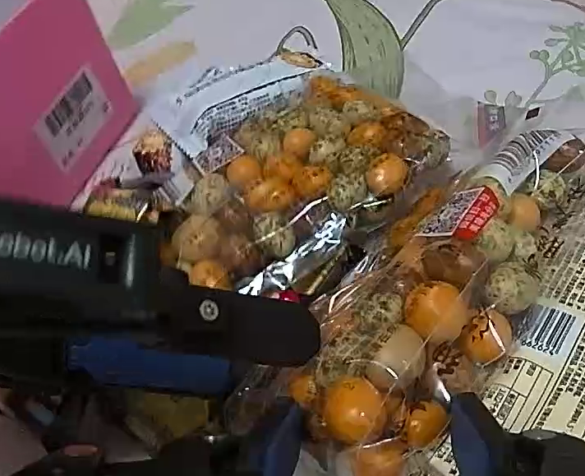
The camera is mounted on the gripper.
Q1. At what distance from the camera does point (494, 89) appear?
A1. 304 mm.

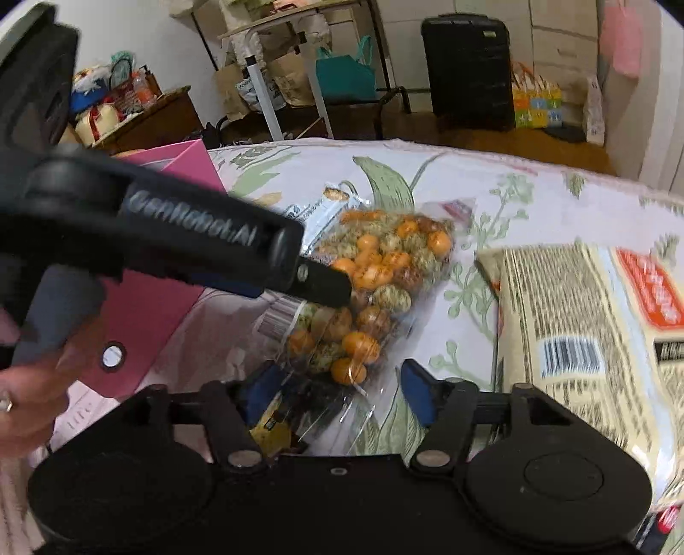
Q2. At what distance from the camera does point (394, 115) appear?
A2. 1438 mm.

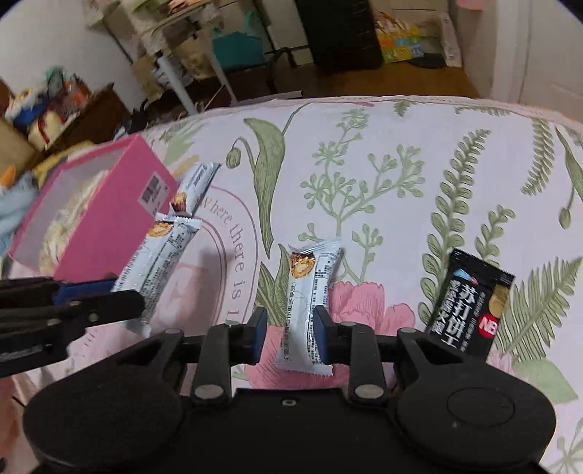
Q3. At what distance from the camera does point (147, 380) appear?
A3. 56 mm.

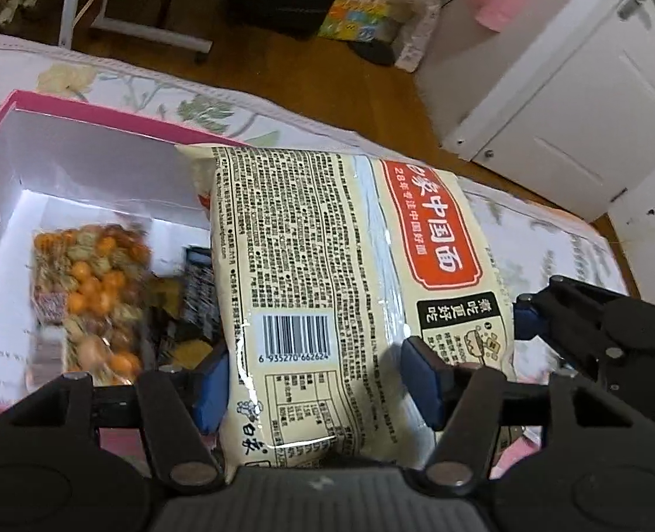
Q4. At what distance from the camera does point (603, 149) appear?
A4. 1486 mm.

